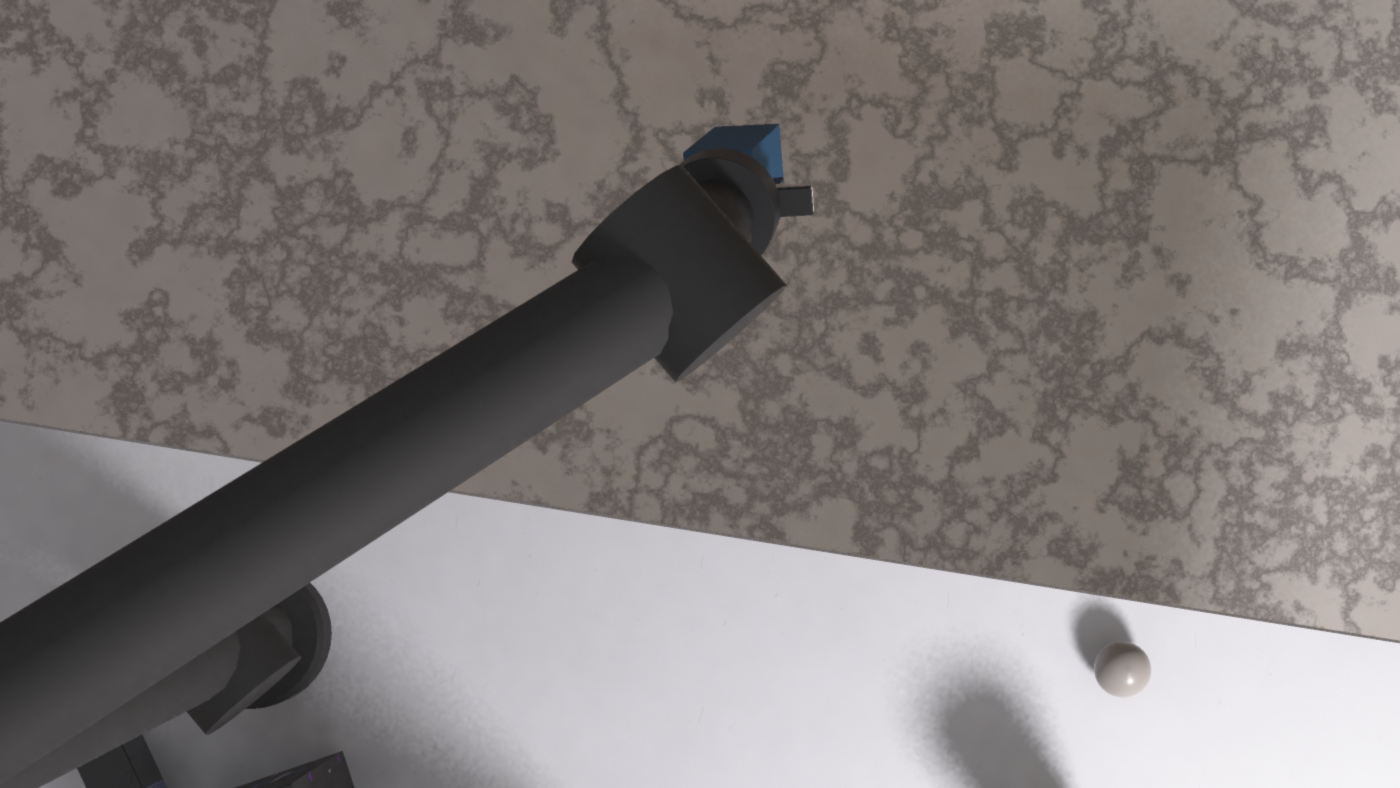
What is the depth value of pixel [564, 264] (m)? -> 2.11 m
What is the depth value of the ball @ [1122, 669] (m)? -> 1.29 m
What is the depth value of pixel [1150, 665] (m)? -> 1.31 m
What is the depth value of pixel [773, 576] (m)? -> 1.34 m
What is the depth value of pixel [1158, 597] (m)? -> 2.08 m
